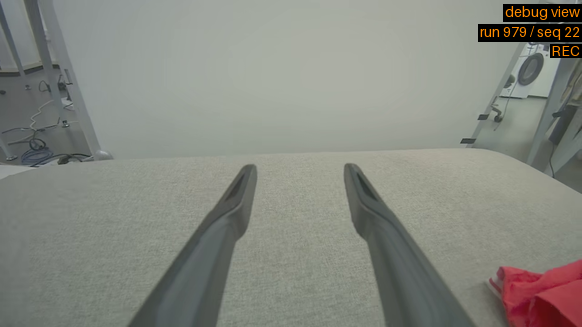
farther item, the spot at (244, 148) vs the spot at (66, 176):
the spot at (244, 148)
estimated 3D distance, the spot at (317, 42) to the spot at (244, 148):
343mm
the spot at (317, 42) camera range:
534mm
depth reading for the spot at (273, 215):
270mm
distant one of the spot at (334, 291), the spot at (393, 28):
the spot at (393, 28)
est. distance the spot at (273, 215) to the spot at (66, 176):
323mm
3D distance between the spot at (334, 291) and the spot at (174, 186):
242mm
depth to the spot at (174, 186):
307mm
